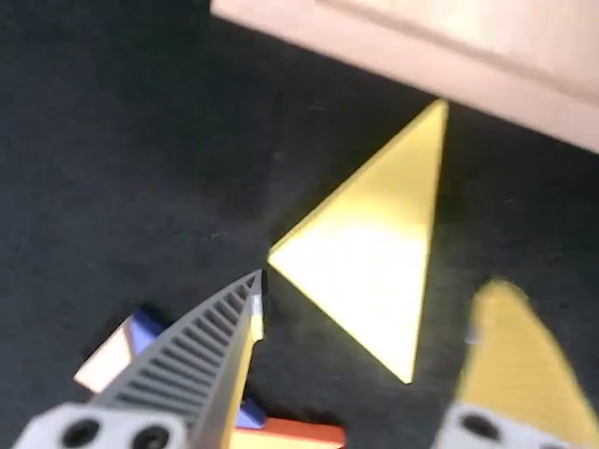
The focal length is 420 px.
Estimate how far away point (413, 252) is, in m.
0.127
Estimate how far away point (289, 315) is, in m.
0.150
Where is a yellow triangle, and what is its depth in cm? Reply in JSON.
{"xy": [375, 249], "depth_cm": 12.8}
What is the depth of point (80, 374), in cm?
16.0
